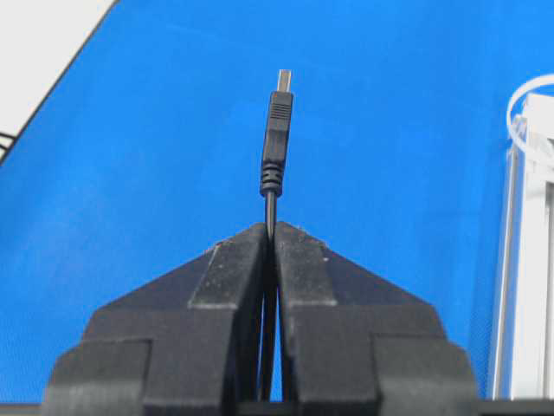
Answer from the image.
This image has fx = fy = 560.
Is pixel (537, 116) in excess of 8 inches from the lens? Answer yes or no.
Yes.

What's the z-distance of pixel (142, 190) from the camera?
About 11.8 inches.

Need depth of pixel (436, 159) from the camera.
About 12.4 inches.

